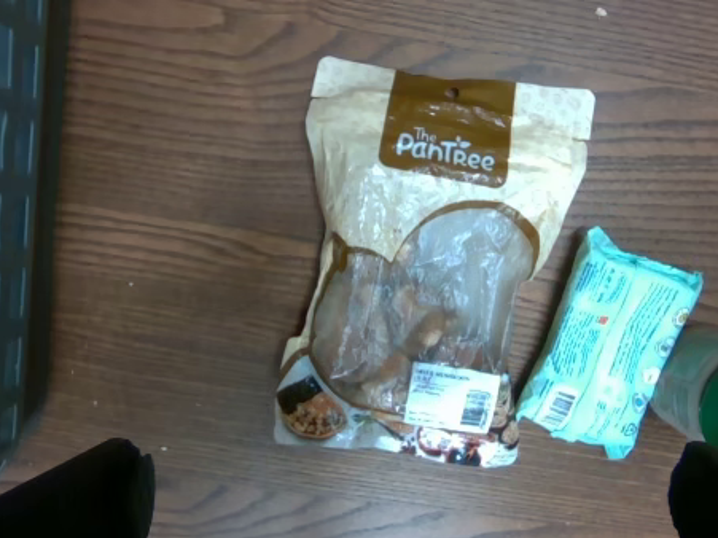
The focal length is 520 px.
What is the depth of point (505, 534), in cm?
33.8
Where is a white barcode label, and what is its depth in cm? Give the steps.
Position in the image: (451, 397)
Edge pixels: (410, 392), (495, 406)
Apparent span = sqrt((495 - 410)**2 + (406 - 392)**2) = 86 px
Physical span ~ 4.8 cm
Depth = focal length * physical span / apparent span = 520 * 4.8 / 86 = 29.0 cm
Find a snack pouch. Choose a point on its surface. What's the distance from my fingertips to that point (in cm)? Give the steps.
Where the fingertips would meet: at (389, 470), depth ~ 9.5 cm
Snack pouch: at (448, 156), depth ~ 27.6 cm
Forward = object depth - fingertip depth = 27.6 - 9.5 = 18.1 cm
Right of the fingertips ~ 2.9 cm
Down from the fingertips ~ -10.4 cm
Total distance = sqrt(forward**2 + right**2 + down**2) = sqrt(18.1**2 + 2.9**2 + (-10.4)**2) = 21.1 cm
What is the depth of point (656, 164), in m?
0.311
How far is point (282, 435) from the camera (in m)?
0.294
